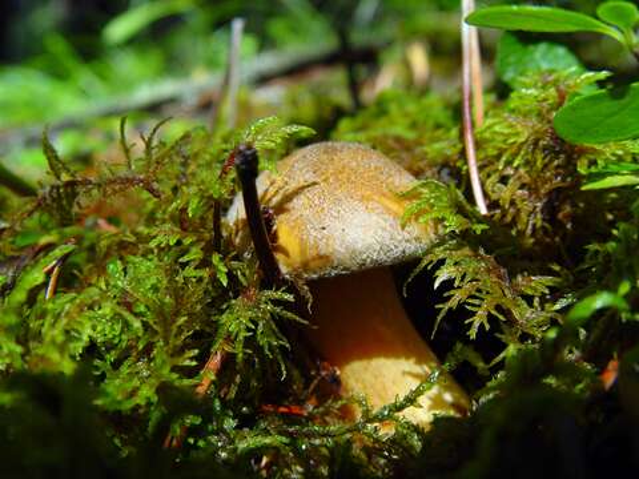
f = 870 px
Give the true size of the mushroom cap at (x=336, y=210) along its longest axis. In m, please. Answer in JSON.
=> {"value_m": 0.043}
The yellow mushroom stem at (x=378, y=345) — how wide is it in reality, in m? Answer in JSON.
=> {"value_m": 0.020}
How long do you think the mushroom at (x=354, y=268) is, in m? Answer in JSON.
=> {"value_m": 0.066}
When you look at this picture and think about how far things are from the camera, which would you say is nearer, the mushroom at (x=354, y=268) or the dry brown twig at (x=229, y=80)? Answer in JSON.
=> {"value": "mushroom"}
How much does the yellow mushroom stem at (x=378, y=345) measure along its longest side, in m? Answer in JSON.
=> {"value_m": 0.043}
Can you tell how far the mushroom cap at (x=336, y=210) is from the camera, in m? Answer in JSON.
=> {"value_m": 0.181}
